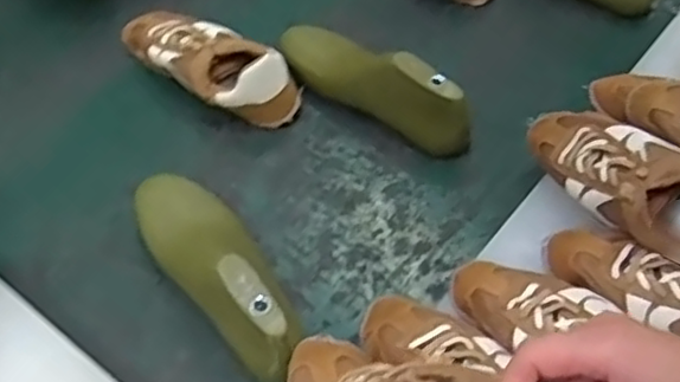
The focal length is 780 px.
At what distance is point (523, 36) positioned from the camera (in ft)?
3.057

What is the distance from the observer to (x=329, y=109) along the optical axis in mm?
847

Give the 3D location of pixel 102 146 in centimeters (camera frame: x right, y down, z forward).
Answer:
(-24.3, -4.7, 83.2)

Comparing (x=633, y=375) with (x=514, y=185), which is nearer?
(x=633, y=375)

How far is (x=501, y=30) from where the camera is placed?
93.6cm

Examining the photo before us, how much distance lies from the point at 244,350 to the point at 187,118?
0.981 ft

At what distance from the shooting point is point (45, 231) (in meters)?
0.766

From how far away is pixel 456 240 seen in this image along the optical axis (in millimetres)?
745

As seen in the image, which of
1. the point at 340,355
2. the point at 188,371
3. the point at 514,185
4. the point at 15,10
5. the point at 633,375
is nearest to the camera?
the point at 633,375

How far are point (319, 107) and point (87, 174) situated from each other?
24.4 cm

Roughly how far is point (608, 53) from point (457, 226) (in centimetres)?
33.0

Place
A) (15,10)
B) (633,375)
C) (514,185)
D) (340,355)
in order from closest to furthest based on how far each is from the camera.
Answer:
(633,375) → (340,355) → (514,185) → (15,10)

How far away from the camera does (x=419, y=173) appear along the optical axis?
804 mm

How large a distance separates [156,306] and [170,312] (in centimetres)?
1.3

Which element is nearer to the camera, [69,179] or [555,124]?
[555,124]

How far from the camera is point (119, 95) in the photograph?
2.856 feet

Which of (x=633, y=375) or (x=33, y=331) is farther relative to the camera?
(x=33, y=331)

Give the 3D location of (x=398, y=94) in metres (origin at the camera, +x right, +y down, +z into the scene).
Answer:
(0.059, -0.098, 0.782)

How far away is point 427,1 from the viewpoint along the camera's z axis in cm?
95.6

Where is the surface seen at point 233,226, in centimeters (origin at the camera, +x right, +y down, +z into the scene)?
(-9.6, 3.2, 73.2)

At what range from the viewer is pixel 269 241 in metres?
0.752

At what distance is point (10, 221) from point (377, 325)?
374mm

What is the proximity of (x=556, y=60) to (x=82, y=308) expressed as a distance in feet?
1.932
